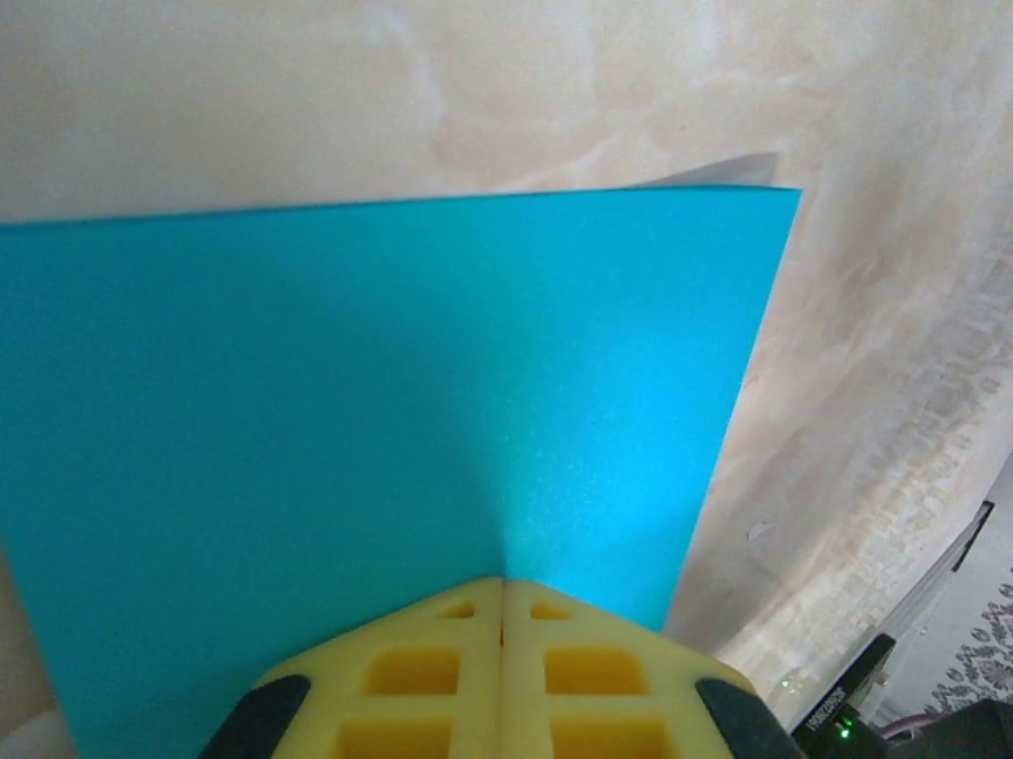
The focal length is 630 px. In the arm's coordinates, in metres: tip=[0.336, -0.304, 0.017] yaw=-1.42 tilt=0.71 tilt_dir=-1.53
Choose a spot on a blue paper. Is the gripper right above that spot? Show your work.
Blue paper: pixel (293, 422)
Spot straight below the gripper: (495, 606)
Gap right in the image ≈ -0.025 m
Gap up in the image ≈ 0.044 m
Image right, in the arm's axes = (cos(yaw), sin(yaw)) = (cos(-1.42), sin(-1.42)) = (0.150, -0.989)
Image up, in the arm's axes = (-sin(yaw), cos(yaw)) = (0.989, 0.150)
Move = gap right × image right + gap up × image up = -0.025 × (0.150, -0.989) + 0.044 × (0.989, 0.150) = (0.040, 0.031) m
Goal = tip + move = (0.336, -0.304) + (0.040, 0.031) = (0.376, -0.273) m
Length of the move = √(0.040² + 0.031²) = 0.051 m
Lined up (within 0.02 m)? 0.051 ≥ 0.02, so no
